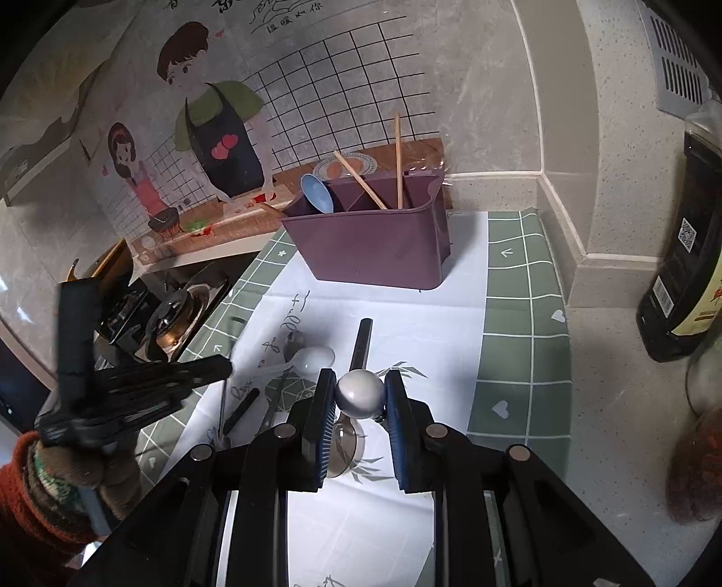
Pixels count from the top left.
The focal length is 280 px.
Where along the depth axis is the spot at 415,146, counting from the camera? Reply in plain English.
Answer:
The spot at 415,146 sits about 35.5 centimeters away.
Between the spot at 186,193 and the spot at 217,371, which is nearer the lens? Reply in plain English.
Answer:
The spot at 217,371 is nearer.
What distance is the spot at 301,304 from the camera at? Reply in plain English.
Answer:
That's 35.9 centimeters.
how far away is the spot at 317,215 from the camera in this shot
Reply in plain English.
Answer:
Roughly 28.2 centimeters from the viewpoint.
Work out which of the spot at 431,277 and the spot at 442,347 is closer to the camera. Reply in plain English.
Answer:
The closer one is the spot at 442,347.
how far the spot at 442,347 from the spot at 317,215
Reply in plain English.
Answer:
Close to 18.5 centimeters.
